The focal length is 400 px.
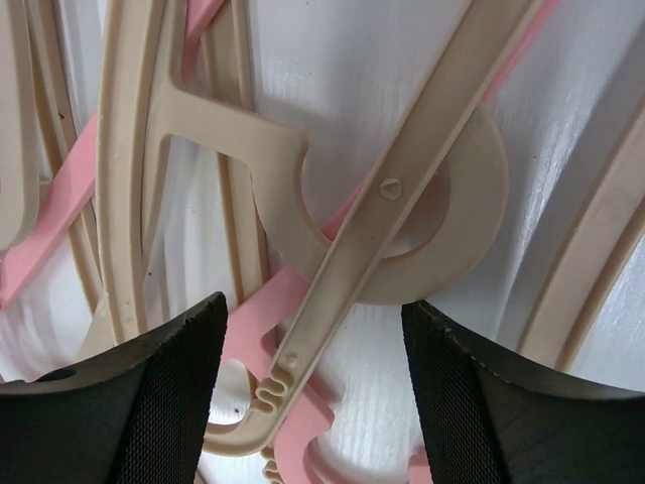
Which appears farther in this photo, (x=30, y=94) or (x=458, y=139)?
(x=30, y=94)

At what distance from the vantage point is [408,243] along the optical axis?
5.37 inches

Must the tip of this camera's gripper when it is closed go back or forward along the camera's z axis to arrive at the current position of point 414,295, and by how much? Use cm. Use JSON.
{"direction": "back", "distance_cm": 1.9}

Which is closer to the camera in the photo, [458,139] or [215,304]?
[458,139]

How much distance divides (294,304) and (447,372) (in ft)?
0.256

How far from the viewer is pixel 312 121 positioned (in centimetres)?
13.7

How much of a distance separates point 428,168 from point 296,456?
0.150 meters

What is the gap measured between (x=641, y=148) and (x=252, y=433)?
0.181 m

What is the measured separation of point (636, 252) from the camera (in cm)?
11.7

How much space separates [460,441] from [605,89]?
0.100 m

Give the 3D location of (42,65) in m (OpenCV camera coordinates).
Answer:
(-0.111, -0.071, 0.155)

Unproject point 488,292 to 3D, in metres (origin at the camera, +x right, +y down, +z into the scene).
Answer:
(0.058, 0.017, 0.137)

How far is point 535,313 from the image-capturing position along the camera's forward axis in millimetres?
129

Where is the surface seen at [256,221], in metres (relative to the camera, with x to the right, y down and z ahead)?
(-0.026, -0.009, 0.156)

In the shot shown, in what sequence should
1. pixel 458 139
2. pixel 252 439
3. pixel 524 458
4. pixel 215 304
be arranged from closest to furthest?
1. pixel 524 458
2. pixel 458 139
3. pixel 215 304
4. pixel 252 439

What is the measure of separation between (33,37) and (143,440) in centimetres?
15.9

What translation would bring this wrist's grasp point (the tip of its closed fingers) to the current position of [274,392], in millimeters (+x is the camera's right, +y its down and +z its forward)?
(-16, 41, 14)

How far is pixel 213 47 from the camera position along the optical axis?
133 mm

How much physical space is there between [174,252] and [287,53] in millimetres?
101

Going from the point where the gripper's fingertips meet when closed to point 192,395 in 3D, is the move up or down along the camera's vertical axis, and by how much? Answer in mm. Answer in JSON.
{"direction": "down", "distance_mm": 21}

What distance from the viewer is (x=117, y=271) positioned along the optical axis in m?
0.166

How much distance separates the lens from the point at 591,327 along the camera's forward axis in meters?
0.128

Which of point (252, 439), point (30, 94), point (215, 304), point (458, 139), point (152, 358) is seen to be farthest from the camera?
point (252, 439)

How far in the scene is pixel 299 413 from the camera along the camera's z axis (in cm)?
17.5

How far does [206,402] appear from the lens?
0.120 m

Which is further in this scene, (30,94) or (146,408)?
(30,94)

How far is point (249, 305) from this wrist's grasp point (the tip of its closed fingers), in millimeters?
32
